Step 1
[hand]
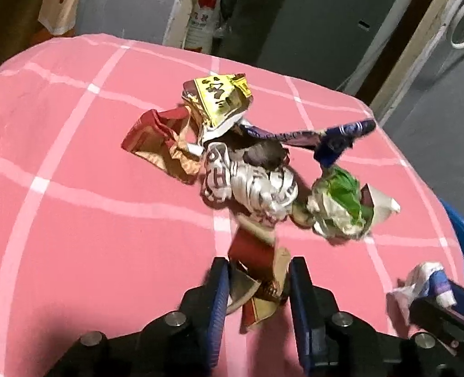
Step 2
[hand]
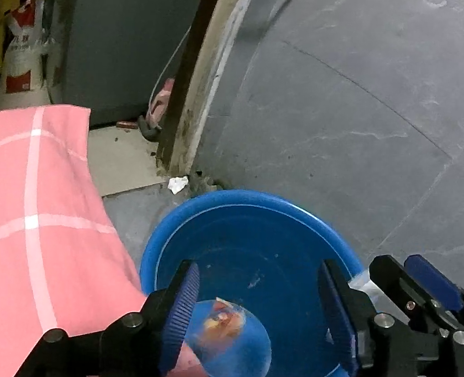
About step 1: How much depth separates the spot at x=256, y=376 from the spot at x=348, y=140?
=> About 3.9 centimetres
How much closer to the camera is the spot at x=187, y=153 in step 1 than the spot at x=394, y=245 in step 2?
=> 38.7 centimetres
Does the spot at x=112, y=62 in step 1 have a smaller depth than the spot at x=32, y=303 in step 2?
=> No
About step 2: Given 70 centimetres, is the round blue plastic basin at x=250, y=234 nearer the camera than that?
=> Yes
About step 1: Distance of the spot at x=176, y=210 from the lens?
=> About 15.2 centimetres
